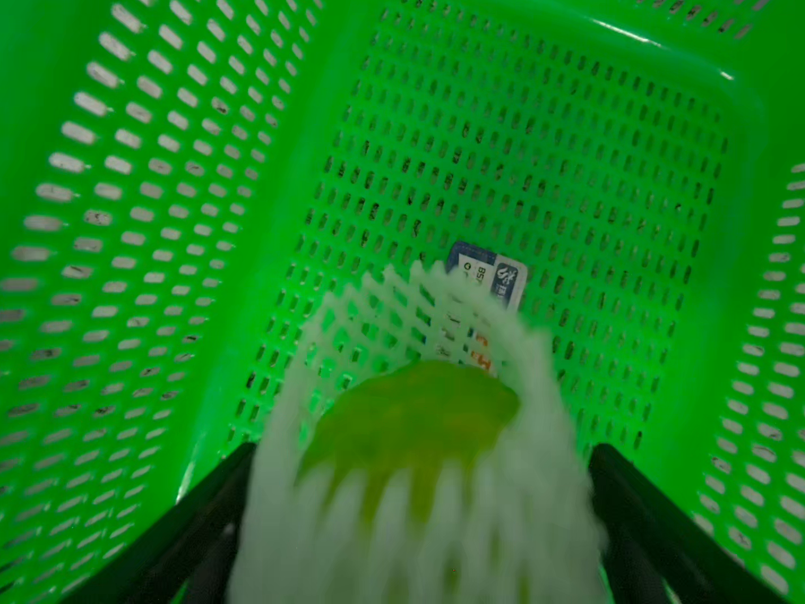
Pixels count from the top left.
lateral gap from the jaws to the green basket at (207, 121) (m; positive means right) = -0.08
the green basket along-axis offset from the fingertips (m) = 0.07
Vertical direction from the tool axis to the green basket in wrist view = up
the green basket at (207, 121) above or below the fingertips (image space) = above
